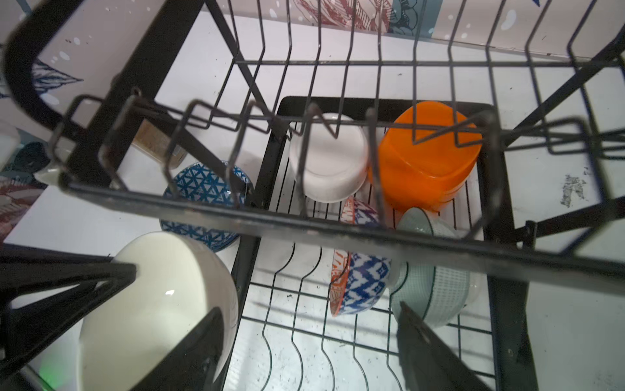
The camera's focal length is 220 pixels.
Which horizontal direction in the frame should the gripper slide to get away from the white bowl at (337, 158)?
left

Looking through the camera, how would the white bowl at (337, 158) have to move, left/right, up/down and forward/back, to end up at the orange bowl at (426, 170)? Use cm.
8.6 cm right; 1.8 cm down; 4.2 cm back

